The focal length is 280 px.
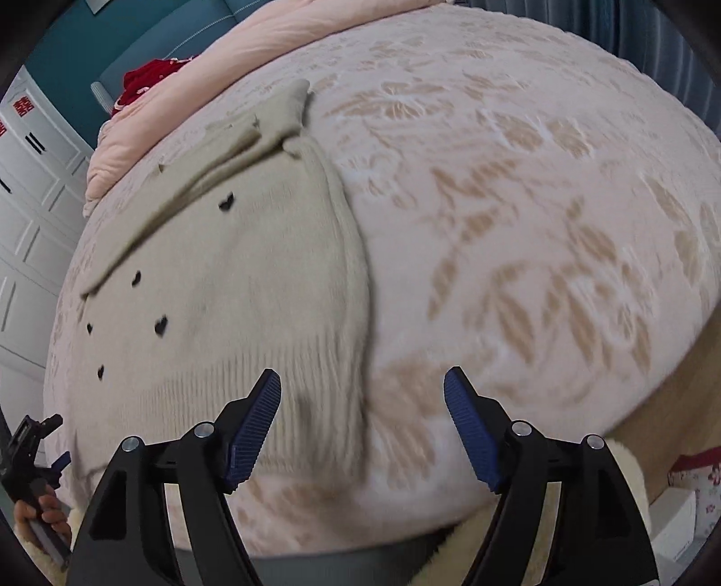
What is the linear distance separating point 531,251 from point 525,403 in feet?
0.285

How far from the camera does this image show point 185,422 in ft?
0.509

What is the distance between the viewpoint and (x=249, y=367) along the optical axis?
0.514 ft

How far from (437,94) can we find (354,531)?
0.407 m

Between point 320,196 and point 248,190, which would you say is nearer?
point 320,196

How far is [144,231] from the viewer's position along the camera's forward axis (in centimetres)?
29.6

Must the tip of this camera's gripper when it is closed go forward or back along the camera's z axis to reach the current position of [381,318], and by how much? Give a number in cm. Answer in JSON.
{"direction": "forward", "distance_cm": 2.7}

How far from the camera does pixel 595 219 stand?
5.37 inches

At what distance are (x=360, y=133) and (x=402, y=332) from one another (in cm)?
21.3

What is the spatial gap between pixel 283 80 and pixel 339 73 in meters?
0.163

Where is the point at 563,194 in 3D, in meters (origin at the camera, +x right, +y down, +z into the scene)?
(0.144, -0.078, 0.152)

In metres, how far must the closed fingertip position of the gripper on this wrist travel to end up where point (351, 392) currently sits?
0.016

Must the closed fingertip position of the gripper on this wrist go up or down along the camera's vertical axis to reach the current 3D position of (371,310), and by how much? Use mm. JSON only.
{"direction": "up", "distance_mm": 33}

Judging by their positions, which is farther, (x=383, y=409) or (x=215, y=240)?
(x=215, y=240)

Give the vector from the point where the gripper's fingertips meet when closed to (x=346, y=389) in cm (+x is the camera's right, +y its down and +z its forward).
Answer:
(-0.9, 0.8, 1.1)

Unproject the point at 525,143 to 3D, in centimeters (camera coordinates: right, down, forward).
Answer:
(14.1, -13.9, 18.3)

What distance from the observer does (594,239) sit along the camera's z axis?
0.433 ft

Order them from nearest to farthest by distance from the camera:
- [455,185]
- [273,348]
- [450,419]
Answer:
[450,419] < [273,348] < [455,185]

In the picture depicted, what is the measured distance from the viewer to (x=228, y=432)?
74 millimetres

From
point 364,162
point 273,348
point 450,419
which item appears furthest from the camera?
point 364,162

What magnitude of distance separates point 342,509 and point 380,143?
0.926 ft

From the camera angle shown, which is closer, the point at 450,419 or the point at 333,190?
the point at 450,419

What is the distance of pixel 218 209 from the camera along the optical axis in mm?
244

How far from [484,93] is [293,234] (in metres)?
0.280

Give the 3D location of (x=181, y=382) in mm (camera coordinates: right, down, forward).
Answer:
(-133, 58, 169)

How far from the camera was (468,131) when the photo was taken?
8.12 inches

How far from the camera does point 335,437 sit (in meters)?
0.135
